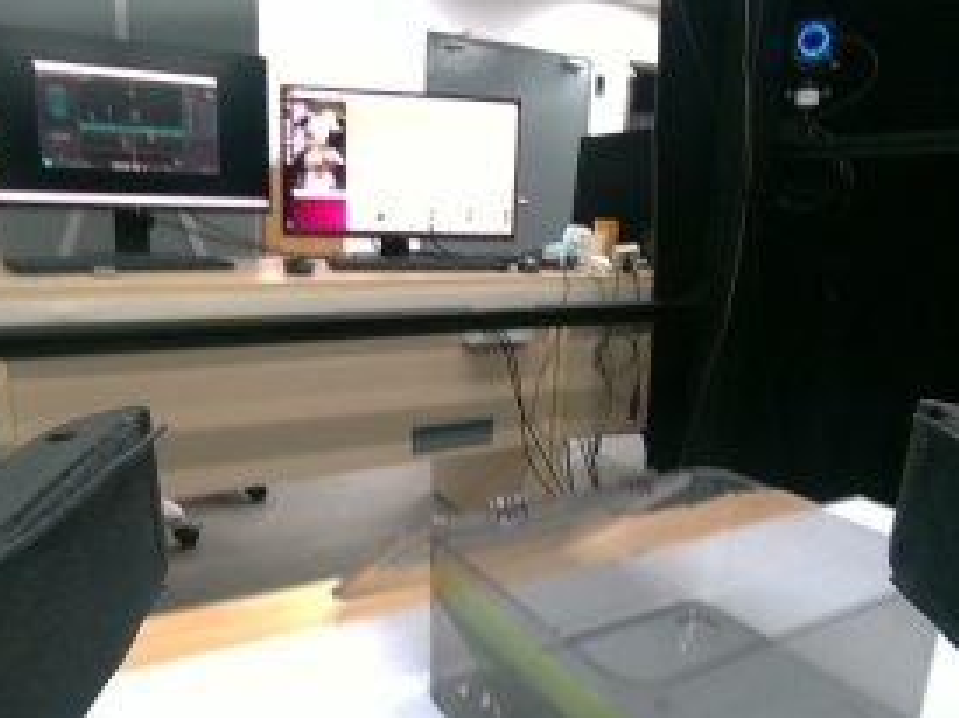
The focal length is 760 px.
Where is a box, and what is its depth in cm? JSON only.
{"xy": [628, 698], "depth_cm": 28.0}
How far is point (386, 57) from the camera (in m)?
4.055
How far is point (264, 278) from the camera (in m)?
1.506
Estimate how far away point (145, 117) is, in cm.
163.5
